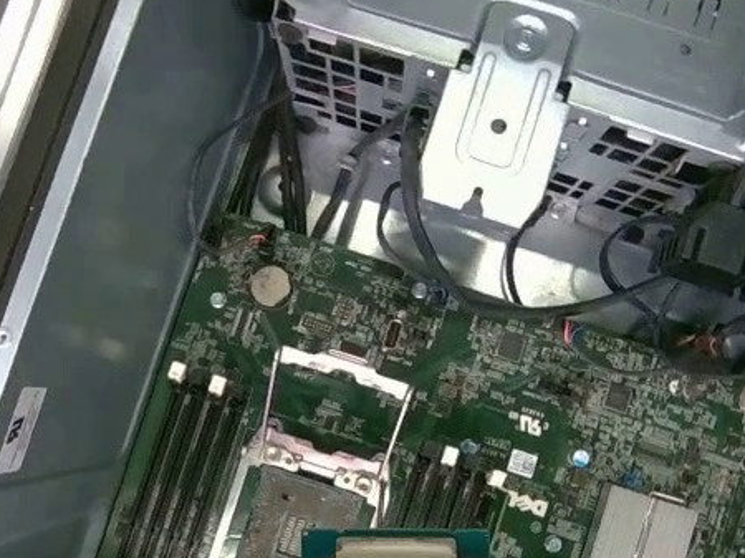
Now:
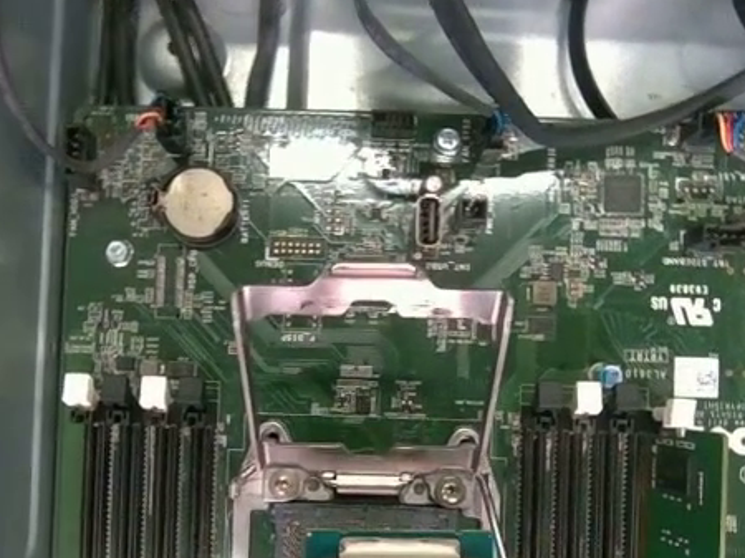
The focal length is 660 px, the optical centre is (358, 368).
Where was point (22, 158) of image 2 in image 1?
[182, 235]
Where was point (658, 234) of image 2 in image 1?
[524, 376]
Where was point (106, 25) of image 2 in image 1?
[246, 161]
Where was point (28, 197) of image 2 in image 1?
[179, 256]
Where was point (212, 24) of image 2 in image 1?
[308, 176]
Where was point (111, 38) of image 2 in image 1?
[247, 170]
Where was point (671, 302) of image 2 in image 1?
[520, 416]
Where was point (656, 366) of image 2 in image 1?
[501, 450]
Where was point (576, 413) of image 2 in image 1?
[441, 462]
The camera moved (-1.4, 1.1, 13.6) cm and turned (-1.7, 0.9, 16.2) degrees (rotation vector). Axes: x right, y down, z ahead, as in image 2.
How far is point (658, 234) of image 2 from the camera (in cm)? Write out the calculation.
Same point in image 1: (524, 376)
Lens distortion: small
Without the rotation = (524, 376) rotated by (1.7, -0.9, -16.2) degrees = (506, 312)
Parallax in x = 506 - 658 = -152 px
Pixels from centre = 506 - 358 = 148 px
Depth = (focal length * move right - pixels from centre * move ahead) / parallax = (660 * (-1.4) - 148 * 13.6) / (-152) = (-924 - 2012.8) / (-152) = -2936.8 / (-152) = 19.3 cm
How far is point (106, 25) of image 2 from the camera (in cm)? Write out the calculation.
Same point in image 1: (246, 161)
Lens distortion: small
Without the rotation = (246, 161) rotated by (1.7, -0.9, -16.2) degrees = (178, 180)
Parallax in y = 180 - 25 = 155 px
Pixels from centre = 180 - 368 = -188 px
Depth = (focal length * move down - pixels from centre * move ahead) / parallax = (660 * 1.1 - (-188) * 13.6) / 155 = (726 - (-2556.8)) / 155 = 3282.8 / 155 = 21.2 cm
